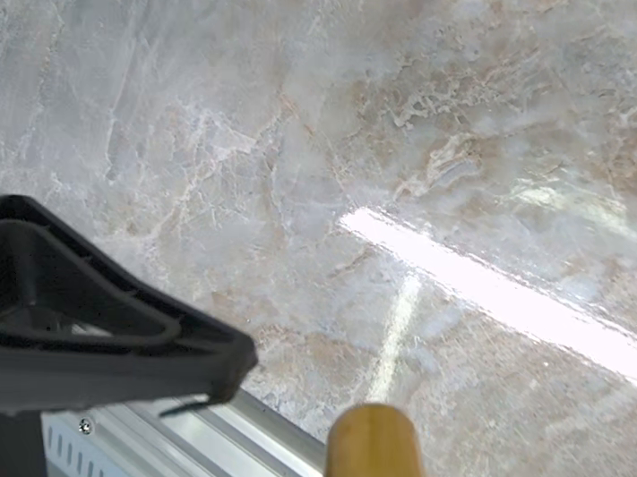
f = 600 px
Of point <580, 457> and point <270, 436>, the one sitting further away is point <270, 436>.
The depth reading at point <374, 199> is 11 inches.
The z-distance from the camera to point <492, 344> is 10 inches.
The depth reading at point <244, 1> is 11 inches.
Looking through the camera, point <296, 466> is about 13 inches away.
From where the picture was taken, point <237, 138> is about 12 inches away.
